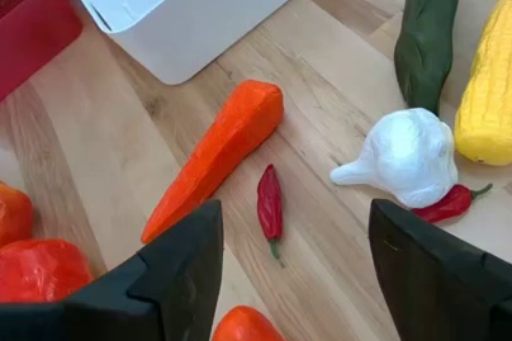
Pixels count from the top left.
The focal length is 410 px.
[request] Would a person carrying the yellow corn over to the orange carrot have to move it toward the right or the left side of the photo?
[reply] left
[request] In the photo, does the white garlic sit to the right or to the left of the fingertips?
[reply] right
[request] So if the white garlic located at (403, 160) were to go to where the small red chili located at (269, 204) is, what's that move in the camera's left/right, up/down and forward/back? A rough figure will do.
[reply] left: 7 cm, down: 3 cm and forward: 6 cm
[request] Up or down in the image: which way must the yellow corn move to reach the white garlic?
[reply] down
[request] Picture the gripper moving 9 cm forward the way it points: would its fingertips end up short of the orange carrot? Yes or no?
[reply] yes
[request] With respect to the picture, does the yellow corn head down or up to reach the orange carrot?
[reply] down
